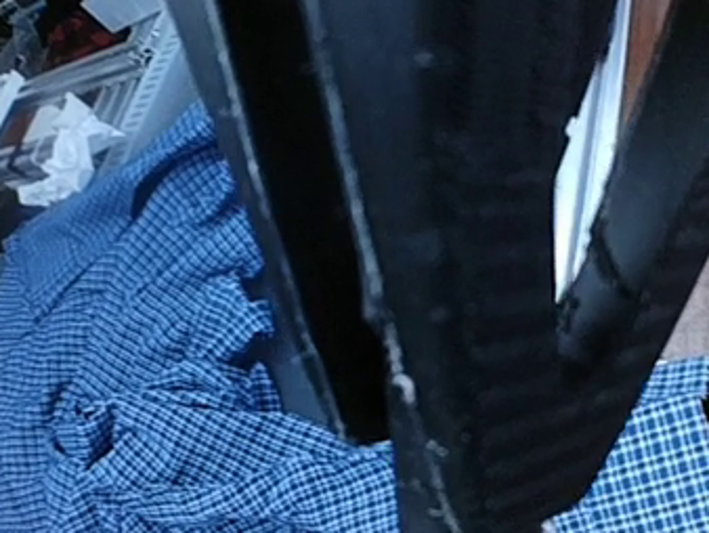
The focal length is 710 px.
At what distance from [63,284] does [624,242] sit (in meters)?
0.617

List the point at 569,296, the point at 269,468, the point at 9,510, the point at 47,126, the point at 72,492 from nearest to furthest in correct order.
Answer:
the point at 569,296 < the point at 269,468 < the point at 72,492 < the point at 9,510 < the point at 47,126

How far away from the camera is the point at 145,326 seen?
1.553 feet

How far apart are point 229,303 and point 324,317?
387 millimetres

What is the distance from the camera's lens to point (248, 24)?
5.1 centimetres

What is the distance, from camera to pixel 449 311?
0.142ft

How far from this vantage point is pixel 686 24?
2.23 inches

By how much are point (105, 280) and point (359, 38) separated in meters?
0.562

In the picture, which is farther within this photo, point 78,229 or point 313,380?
point 78,229

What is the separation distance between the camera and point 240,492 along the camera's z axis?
341mm

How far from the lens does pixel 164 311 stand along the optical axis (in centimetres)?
47.0

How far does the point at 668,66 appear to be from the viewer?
58mm

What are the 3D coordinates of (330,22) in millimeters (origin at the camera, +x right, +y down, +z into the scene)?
(-2, -14, 38)

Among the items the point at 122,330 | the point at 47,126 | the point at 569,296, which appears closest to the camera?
the point at 569,296

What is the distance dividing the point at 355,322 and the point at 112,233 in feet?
1.860

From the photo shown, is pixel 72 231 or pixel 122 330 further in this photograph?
pixel 72 231

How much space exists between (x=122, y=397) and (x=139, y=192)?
215 millimetres

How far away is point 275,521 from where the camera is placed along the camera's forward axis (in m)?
0.344

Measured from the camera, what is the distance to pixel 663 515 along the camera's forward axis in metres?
0.231

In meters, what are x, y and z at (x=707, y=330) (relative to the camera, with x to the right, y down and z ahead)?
(0.162, 0.031, 0.300)

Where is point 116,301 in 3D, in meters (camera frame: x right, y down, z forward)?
(-0.181, 0.027, 0.523)

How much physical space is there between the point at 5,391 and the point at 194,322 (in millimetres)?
266

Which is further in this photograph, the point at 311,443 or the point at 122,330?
the point at 122,330
